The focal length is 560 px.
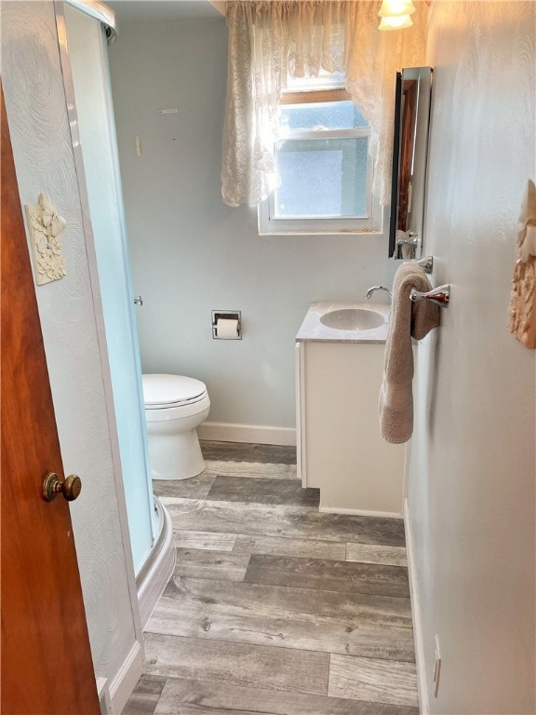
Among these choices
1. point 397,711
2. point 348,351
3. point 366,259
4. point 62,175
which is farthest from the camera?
point 366,259

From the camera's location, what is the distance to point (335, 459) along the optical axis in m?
2.49

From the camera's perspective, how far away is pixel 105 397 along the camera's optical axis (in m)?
1.51

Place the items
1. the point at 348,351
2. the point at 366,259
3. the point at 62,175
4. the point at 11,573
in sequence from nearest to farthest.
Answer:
1. the point at 11,573
2. the point at 62,175
3. the point at 348,351
4. the point at 366,259

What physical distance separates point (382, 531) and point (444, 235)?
1480mm

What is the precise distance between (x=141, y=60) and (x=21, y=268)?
2.24m

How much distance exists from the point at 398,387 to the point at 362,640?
0.93m

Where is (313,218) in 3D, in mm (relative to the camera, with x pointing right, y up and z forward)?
(232, 716, 2898)

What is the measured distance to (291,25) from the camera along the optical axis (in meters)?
2.47

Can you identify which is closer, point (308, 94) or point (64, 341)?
point (64, 341)

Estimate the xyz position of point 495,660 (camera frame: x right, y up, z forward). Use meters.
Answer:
(0.31, -0.41, 0.76)

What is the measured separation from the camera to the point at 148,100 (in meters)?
2.80

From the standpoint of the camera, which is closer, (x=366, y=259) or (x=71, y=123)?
(x=71, y=123)

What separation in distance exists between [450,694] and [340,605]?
0.93m

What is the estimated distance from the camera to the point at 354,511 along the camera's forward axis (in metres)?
2.56

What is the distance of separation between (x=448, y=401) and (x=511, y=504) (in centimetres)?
57

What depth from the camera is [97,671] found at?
152 cm

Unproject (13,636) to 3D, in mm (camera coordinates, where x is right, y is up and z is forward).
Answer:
(-407, -445, 900)

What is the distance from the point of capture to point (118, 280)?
1.79m

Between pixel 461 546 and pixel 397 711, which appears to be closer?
pixel 461 546

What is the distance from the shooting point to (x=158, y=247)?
119 inches

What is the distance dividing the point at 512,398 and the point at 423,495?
1.13 meters

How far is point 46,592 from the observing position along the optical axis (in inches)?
39.9
